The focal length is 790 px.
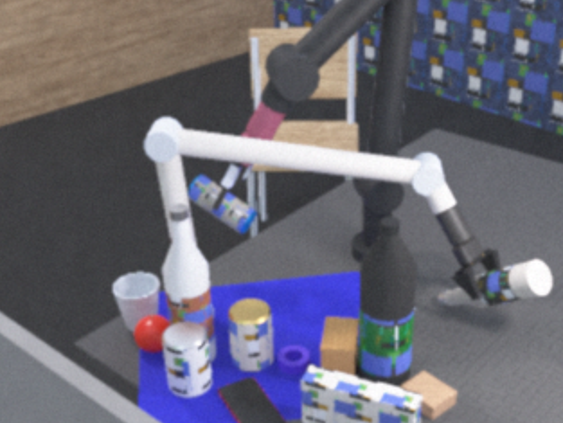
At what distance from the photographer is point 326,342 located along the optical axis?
51.51 inches

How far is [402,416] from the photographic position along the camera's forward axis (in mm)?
1164

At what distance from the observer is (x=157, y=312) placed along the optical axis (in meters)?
1.50

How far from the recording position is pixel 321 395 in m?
1.21

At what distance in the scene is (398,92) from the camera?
58.94 inches

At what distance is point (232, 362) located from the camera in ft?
4.58

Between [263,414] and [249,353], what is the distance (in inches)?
4.75

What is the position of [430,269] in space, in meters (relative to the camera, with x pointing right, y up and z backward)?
(0.311, -0.120, -1.643)

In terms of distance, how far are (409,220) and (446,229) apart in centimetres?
40.9

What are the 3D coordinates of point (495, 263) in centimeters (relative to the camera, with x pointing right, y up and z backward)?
(38.9, -9.6, -143.8)

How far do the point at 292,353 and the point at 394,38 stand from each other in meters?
0.60

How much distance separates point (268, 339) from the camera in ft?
4.46

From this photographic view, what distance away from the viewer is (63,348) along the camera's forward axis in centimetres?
278.1

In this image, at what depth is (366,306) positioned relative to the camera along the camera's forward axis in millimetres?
1247

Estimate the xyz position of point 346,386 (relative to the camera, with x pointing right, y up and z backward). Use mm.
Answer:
(99, -267, -1200)
